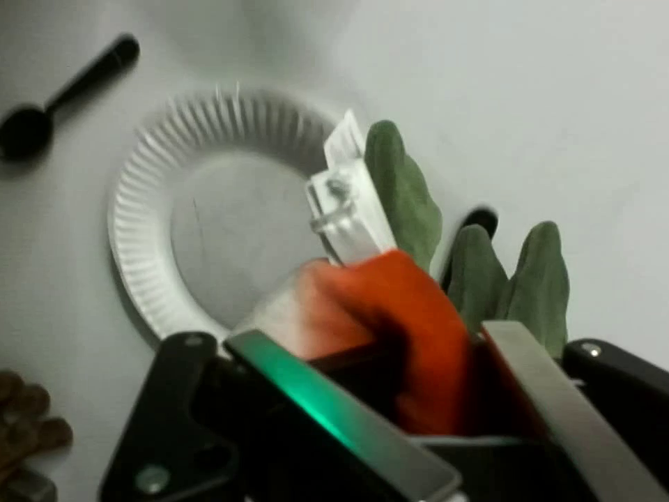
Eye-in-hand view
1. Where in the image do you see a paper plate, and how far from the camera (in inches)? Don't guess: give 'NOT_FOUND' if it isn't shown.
(240, 217), 15 in
